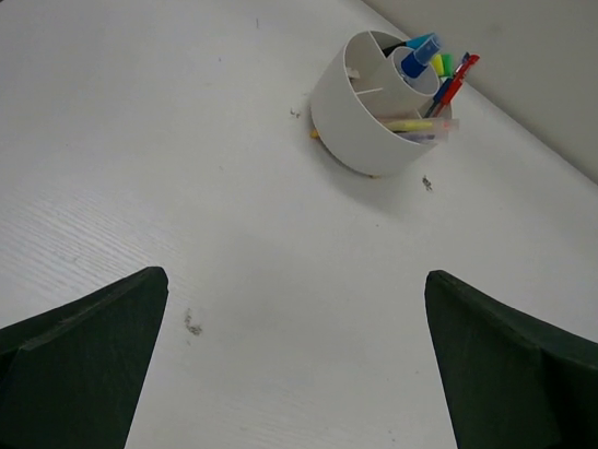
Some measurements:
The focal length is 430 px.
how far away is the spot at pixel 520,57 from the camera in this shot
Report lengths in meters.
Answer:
0.646
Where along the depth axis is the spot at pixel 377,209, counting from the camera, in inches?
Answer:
19.5
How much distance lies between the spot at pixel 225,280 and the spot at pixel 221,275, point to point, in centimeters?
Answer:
0.5
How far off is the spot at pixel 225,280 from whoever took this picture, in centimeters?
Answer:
37.9
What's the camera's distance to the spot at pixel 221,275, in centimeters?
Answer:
38.0
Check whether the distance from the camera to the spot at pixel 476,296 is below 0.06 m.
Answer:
nope
